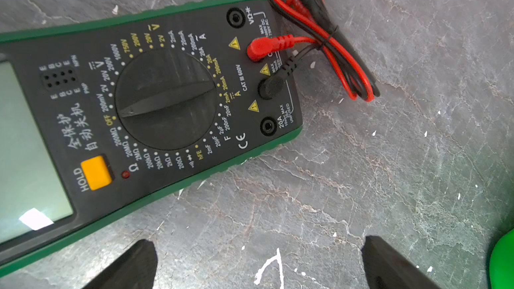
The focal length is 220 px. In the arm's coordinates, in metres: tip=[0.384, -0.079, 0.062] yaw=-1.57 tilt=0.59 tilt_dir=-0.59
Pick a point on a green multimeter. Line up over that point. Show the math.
Green multimeter: at (149, 103)
Where the gripper would land: (232, 213)
Error right in the picture ~ -0.045 m
Error up in the picture ~ 0.061 m
Picture right, in the arm's axes = (cos(yaw), sin(yaw)) = (cos(-1.57), sin(-1.57)) = (0.001, -1.000)
Picture up, in the arm's axes = (-sin(yaw), cos(yaw)) = (1.000, 0.001)
Move = error right * picture right + error up * picture up = -0.045 * (0.001, -1.000) + 0.061 * (1.000, 0.001) = (0.061, 0.045) m
New position = tip + move = (0.384, -0.079) + (0.061, 0.045) = (0.445, -0.034) m
Distance to move = sqrt(0.061**2 + 0.045**2) = 0.076 m
Lined up before moving (within 0.02 m)? 0.076 >= 0.02, so no
